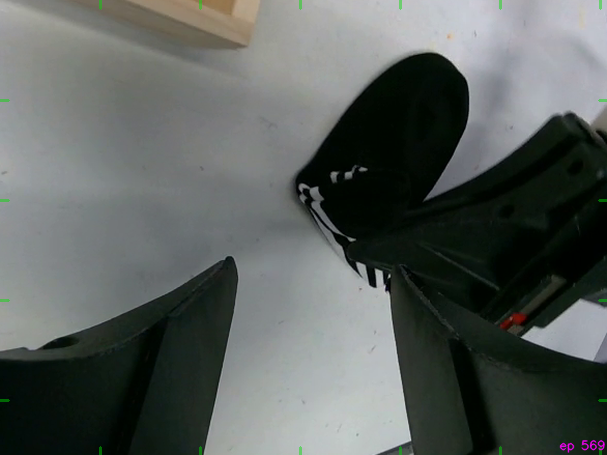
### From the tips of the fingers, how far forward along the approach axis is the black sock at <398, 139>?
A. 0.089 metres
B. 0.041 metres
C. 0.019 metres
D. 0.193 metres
A

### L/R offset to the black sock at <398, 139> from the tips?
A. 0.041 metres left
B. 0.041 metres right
B

